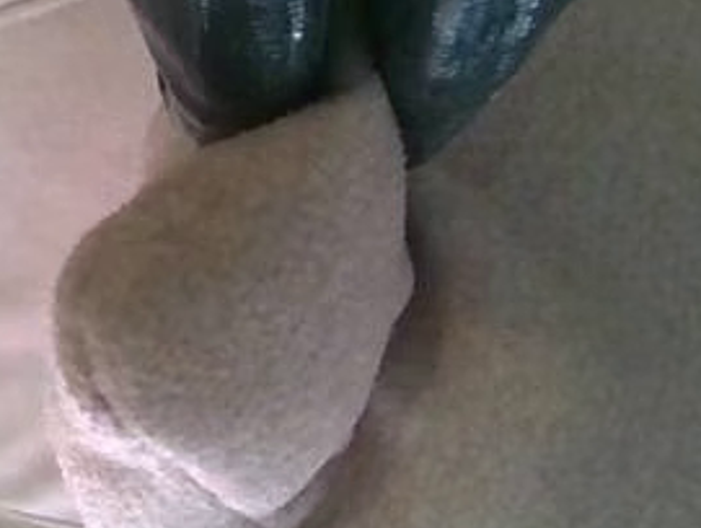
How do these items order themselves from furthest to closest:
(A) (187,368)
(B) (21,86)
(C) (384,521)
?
(B) (21,86), (C) (384,521), (A) (187,368)

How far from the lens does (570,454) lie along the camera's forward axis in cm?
10.3

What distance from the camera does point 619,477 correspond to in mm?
105

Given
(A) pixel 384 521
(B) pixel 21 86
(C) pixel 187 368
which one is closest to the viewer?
(C) pixel 187 368

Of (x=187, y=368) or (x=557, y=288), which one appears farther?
(x=557, y=288)

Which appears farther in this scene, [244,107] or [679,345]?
[679,345]

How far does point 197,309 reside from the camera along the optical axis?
0.216 ft

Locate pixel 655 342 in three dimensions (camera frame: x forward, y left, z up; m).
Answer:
(0.108, -0.030, -0.008)

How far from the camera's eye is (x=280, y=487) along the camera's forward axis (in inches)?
3.51

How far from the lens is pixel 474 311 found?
0.101 metres

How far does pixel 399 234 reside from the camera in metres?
0.086

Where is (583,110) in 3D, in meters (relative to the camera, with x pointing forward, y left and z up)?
(0.108, -0.023, 0.016)

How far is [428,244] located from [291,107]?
0.028 meters

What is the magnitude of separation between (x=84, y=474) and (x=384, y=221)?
0.036 metres

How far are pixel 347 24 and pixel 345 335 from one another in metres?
0.023

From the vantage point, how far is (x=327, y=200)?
0.236 feet

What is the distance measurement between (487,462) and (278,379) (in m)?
0.036

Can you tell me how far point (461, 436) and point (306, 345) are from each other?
3.2 centimetres

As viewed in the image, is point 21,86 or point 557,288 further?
point 21,86

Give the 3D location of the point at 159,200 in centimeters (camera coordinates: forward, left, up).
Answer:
(7.1, 1.3, 0.5)

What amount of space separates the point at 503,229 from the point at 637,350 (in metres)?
0.019

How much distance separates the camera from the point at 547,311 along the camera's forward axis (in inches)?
4.07

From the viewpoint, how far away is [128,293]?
0.065 meters
